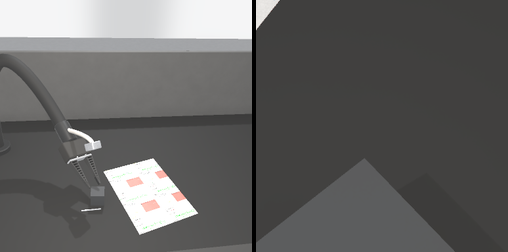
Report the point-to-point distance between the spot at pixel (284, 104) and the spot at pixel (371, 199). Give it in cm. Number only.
7
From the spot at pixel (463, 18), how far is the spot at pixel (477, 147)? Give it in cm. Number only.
6
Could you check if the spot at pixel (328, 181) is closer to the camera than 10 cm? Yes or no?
no
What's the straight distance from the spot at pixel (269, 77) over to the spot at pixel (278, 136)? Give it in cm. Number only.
2
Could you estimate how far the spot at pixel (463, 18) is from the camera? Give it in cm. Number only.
24
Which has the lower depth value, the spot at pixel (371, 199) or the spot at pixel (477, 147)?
spot at pixel (371, 199)
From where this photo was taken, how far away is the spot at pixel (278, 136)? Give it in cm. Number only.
20
